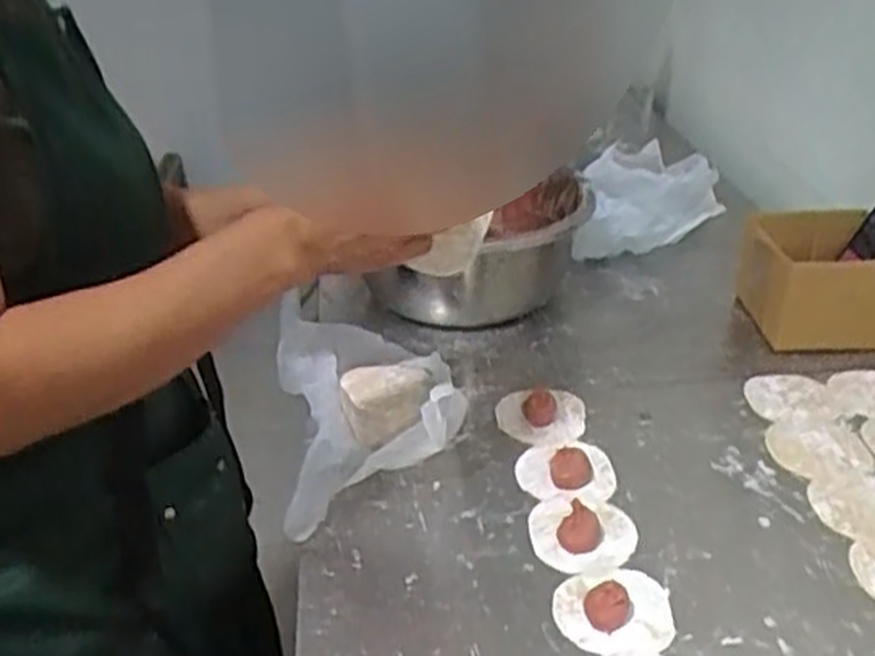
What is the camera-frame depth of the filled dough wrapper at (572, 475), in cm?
76.9
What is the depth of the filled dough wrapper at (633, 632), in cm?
64.4
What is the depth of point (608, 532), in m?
0.707
